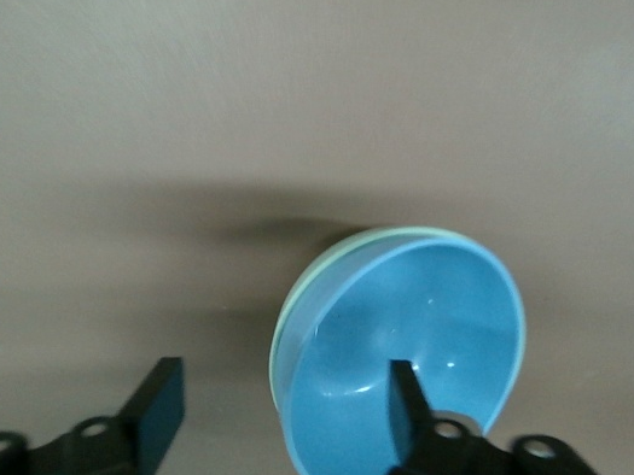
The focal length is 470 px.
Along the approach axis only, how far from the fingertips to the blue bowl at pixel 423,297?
Approx. 10.5 centimetres
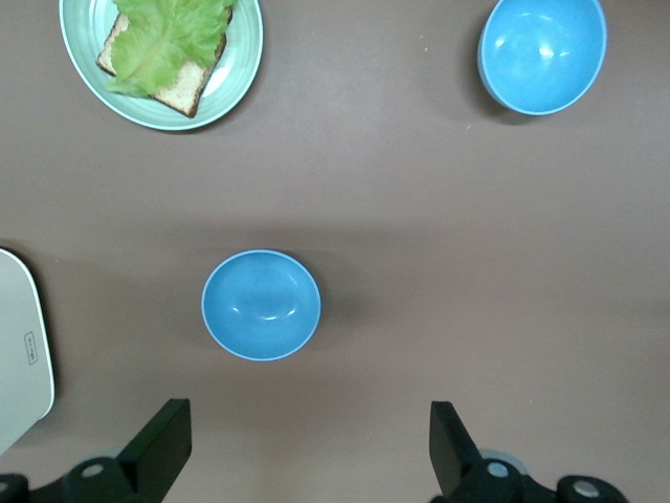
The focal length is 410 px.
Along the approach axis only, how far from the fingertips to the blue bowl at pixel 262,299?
Approx. 33.9 centimetres
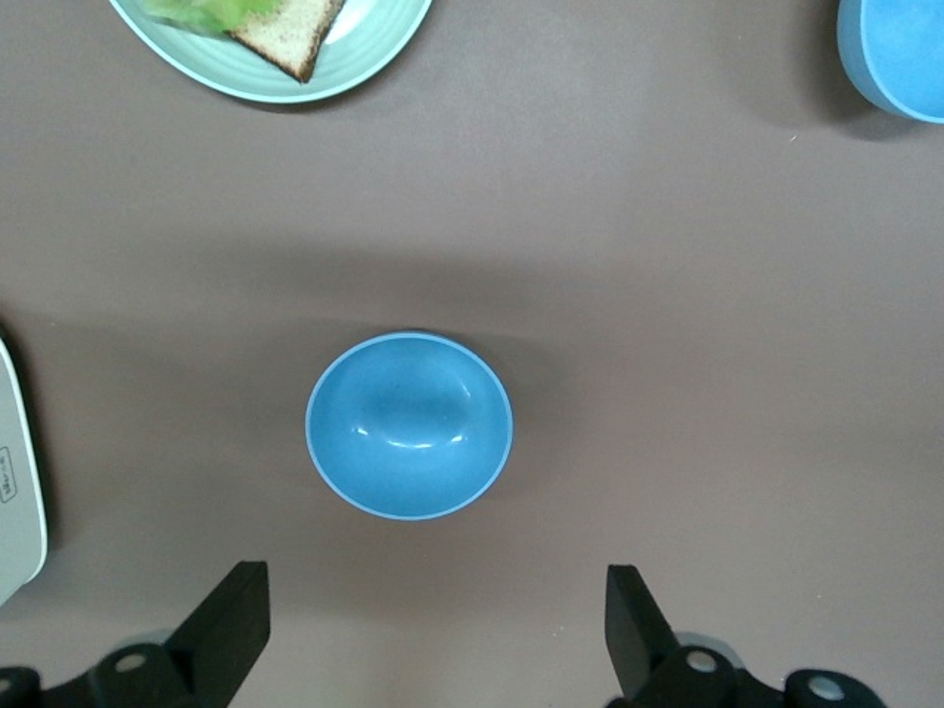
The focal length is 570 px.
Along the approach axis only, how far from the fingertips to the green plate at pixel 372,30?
Approx. 19.2 centimetres
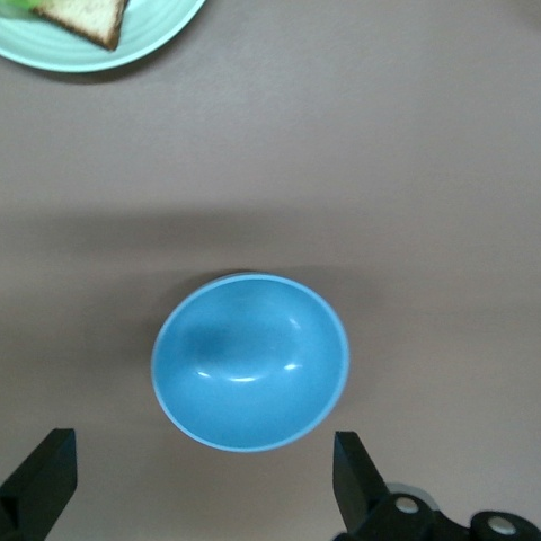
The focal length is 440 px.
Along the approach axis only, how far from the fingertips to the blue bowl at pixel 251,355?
Approx. 17.8 centimetres
